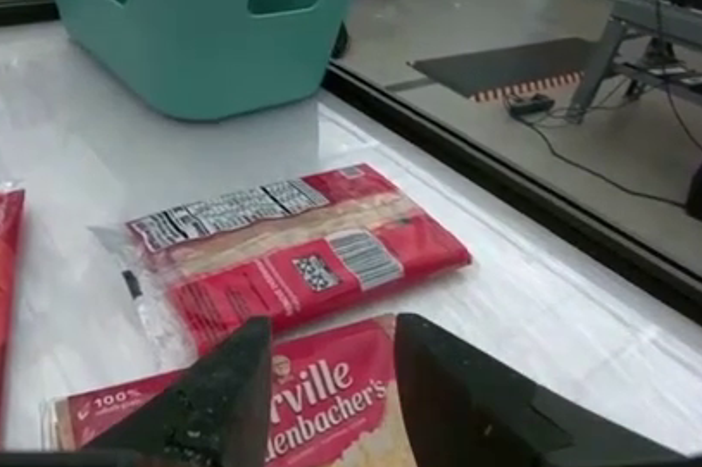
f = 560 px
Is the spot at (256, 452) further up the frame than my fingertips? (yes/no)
no

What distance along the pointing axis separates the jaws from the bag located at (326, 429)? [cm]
6.8

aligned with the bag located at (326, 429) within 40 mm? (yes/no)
no

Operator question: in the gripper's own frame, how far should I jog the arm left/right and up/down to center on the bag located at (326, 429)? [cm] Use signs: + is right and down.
[0.7, 7.8]

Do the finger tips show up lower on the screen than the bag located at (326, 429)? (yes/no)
no

